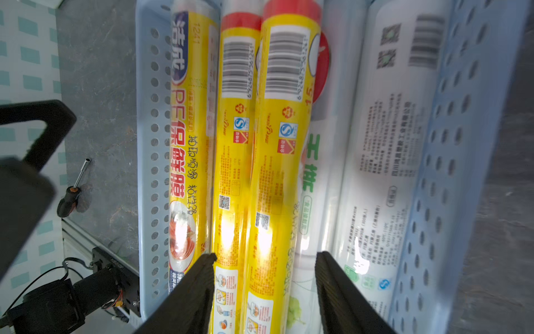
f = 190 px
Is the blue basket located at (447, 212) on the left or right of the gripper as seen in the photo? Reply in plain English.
The answer is right.
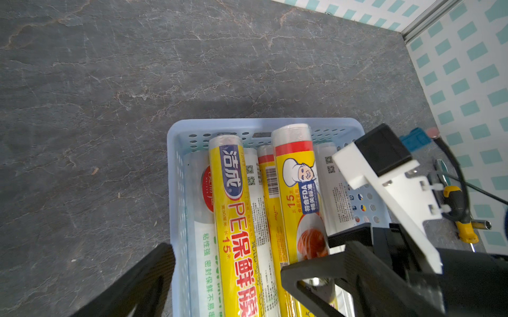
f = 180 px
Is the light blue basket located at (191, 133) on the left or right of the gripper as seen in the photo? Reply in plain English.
The answer is left.
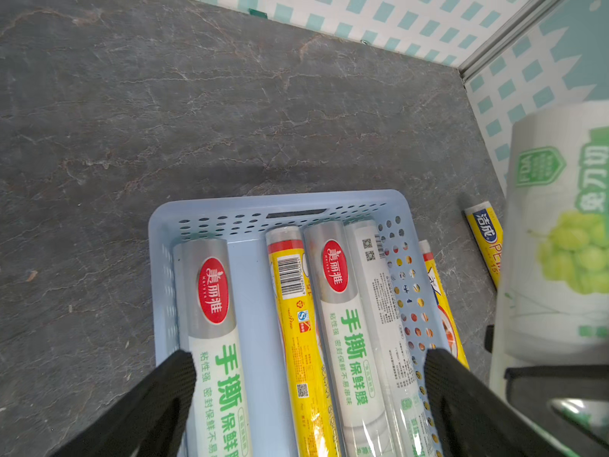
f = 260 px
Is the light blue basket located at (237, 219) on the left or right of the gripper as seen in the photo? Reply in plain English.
The answer is left.
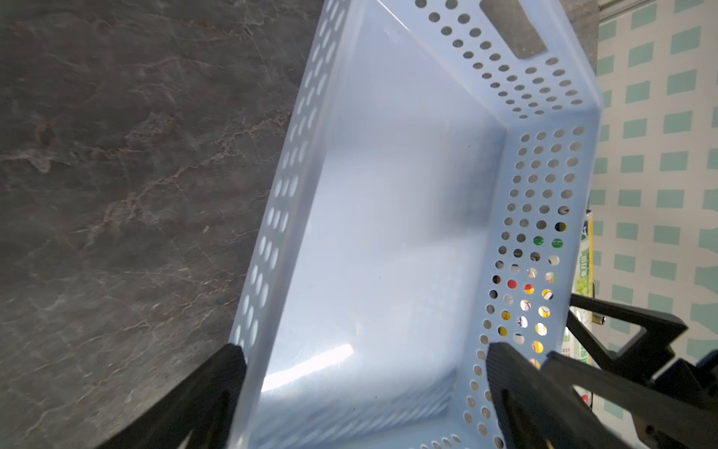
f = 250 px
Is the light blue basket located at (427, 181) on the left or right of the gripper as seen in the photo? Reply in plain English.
The answer is right.
